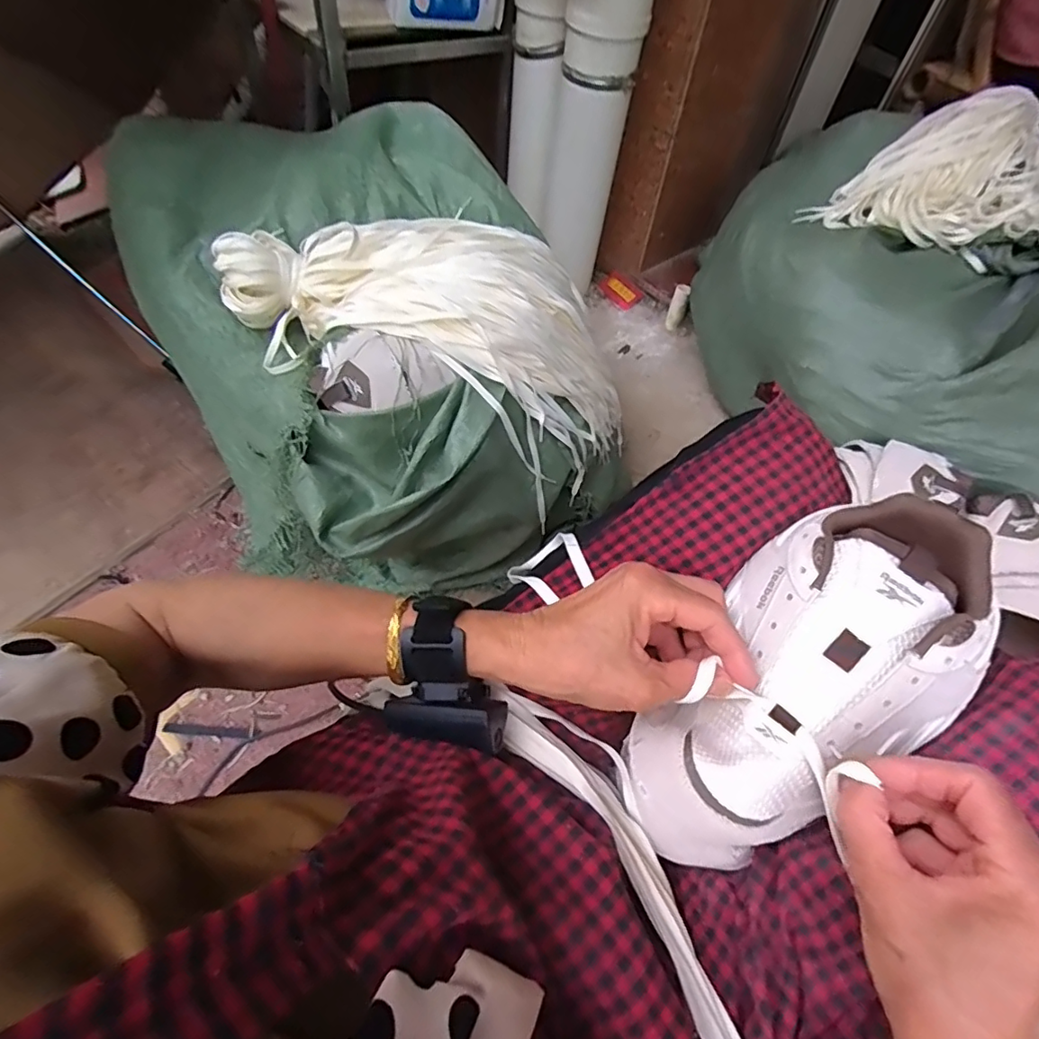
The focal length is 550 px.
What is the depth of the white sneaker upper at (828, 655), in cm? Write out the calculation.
Endpoints: (632, 792), (992, 542)
Physical span ≈ 25.6 cm
Span in the image = √((992 − 632)² + (792 − 542)²) = 438 px
Depth = focal length × physical span ÷ span in the image = 550 × 25.6 ÷ 438 = 32.1 cm
